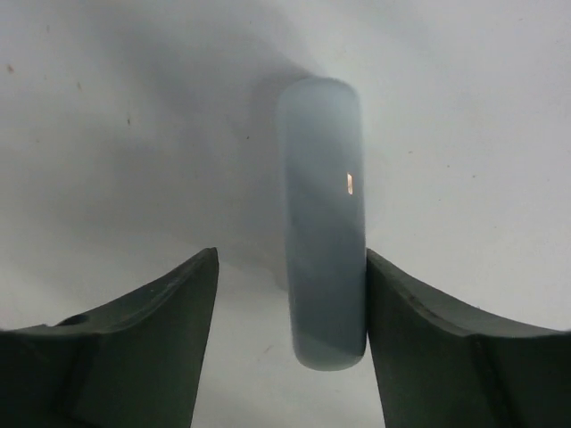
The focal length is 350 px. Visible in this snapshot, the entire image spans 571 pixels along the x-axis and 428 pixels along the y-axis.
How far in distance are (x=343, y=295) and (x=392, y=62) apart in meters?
0.092

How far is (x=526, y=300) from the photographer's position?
17.7 cm

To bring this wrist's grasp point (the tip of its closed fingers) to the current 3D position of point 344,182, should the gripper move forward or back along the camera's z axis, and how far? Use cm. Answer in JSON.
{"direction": "back", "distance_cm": 2.7}

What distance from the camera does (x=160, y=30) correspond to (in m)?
0.131

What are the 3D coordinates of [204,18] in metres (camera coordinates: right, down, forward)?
(-0.032, -0.074, 0.129)

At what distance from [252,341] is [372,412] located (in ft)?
0.285

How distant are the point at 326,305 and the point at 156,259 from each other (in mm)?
86

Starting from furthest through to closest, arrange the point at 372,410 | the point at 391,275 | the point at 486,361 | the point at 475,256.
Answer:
the point at 372,410, the point at 475,256, the point at 391,275, the point at 486,361

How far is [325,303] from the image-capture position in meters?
0.129

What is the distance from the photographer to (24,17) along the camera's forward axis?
0.129 m

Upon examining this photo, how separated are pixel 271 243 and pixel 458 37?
0.373 ft

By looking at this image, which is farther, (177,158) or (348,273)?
(177,158)

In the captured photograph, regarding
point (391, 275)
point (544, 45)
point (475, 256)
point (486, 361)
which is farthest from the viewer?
point (475, 256)

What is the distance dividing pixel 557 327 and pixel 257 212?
0.172 meters

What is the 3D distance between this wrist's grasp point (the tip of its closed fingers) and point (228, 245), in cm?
3.1

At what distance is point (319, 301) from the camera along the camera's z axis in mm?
129

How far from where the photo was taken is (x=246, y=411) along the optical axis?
0.202 metres

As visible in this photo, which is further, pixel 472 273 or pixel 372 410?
pixel 372 410

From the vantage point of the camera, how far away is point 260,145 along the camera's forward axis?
147 mm

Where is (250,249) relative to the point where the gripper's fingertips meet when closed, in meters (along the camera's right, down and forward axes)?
(-0.017, -0.001, 0.015)

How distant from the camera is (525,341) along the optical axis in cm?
4.4

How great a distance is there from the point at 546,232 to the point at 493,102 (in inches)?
2.73

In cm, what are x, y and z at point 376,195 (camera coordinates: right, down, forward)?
(3.8, -0.9, 15.5)

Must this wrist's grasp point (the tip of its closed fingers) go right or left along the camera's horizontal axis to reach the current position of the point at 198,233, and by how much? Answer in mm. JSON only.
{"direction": "left", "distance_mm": 41}

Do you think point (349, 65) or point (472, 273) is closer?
point (349, 65)

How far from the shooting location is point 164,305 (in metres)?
0.088

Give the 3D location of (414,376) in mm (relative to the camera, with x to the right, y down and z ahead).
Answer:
(30, 39, 83)
